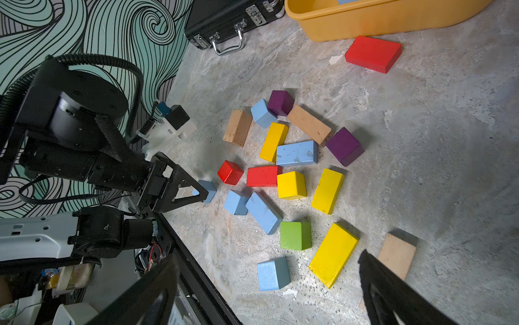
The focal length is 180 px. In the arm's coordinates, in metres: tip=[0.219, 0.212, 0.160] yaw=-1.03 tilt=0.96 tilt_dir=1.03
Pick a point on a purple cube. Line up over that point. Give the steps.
Purple cube: at (343, 145)
Spot straight below the gripper: (335, 247)
Offset right in the picture: about 0.026 m
Offset up in the picture: about 0.106 m
Picture right, in the arm's axes = (cos(yaw), sin(yaw)) = (cos(-1.03), sin(-1.03)) = (0.515, -0.857)
Picture up, in the arm's axes = (-sin(yaw), cos(yaw)) = (0.857, 0.515)
Move = offset right * picture right + offset up * picture up = 0.026 * (0.515, -0.857) + 0.106 * (0.857, 0.515) = (0.104, 0.032) m
New position = tip + move = (0.219, 0.212) + (0.104, 0.032) = (0.323, 0.244) m
Length of the move = sqrt(0.104^2 + 0.032^2) = 0.109 m
Already lined up (within 0.02 m)? 0.109 >= 0.02, so no
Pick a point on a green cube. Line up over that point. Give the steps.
Green cube: at (296, 231)
Spot straight below the gripper: (335, 247)
Offset right in the picture: about -0.040 m
Offset up in the picture: about 0.015 m
Picture right, in the arm's axes = (cos(yaw), sin(yaw)) = (cos(-1.03), sin(-1.03)) = (0.515, -0.857)
Picture up, in the arm's axes = (-sin(yaw), cos(yaw)) = (0.857, 0.515)
Move = offset right * picture right + offset up * picture up = -0.040 * (0.515, -0.857) + 0.015 * (0.857, 0.515) = (-0.008, 0.042) m
New position = tip + move = (0.219, 0.212) + (-0.008, 0.042) = (0.211, 0.254) m
Length of the move = sqrt((-0.008)^2 + 0.042^2) = 0.043 m
Already lined up (within 0.02 m)? 0.043 >= 0.02, so no
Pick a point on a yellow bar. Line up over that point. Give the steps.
Yellow bar: at (278, 130)
Spot straight below the gripper: (335, 247)
Offset right in the picture: about -0.069 m
Offset up in the picture: about 0.158 m
Picture right, in the arm's axes = (cos(yaw), sin(yaw)) = (cos(-1.03), sin(-1.03)) = (0.515, -0.857)
Picture up, in the arm's axes = (-sin(yaw), cos(yaw)) = (0.857, 0.515)
Move = offset right * picture right + offset up * picture up = -0.069 * (0.515, -0.857) + 0.158 * (0.857, 0.515) = (0.100, 0.141) m
New position = tip + move = (0.219, 0.212) + (0.100, 0.141) = (0.319, 0.353) m
Length of the move = sqrt(0.100^2 + 0.141^2) = 0.173 m
Already lined up (within 0.02 m)? 0.173 >= 0.02, so no
